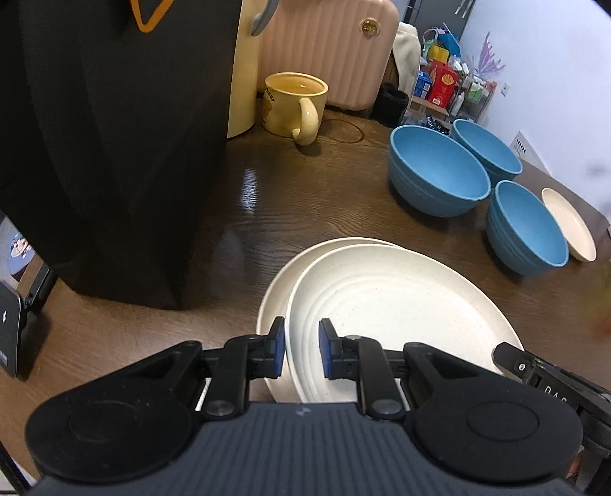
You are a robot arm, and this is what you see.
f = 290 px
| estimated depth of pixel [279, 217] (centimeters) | 31.4 |
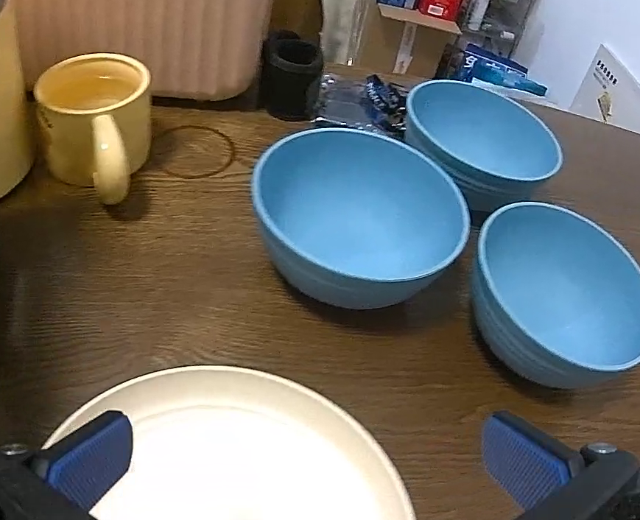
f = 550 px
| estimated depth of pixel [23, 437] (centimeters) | 28.1 |
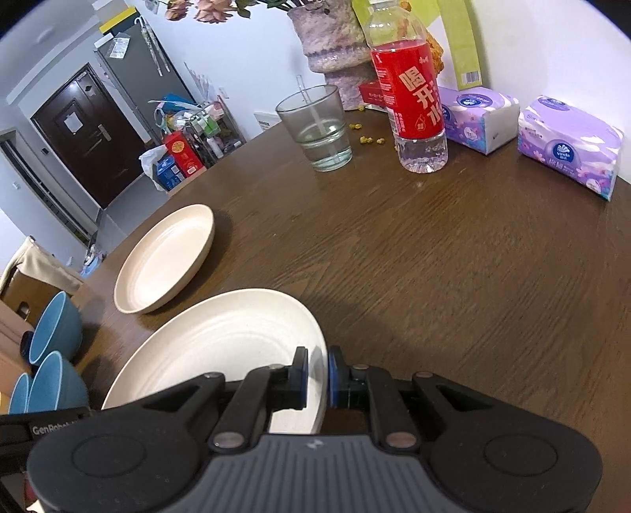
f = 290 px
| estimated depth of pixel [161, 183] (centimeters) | 160.7 |
